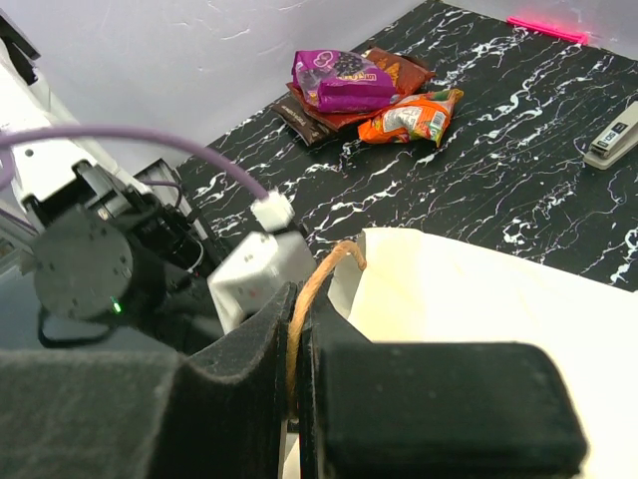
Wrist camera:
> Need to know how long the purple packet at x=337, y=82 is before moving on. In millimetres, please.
178 mm.
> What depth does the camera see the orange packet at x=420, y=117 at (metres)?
0.613 m.
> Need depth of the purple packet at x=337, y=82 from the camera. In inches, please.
25.5 in.
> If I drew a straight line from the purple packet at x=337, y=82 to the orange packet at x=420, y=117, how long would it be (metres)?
0.149 m.
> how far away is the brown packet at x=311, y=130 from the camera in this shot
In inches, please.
27.6 in.
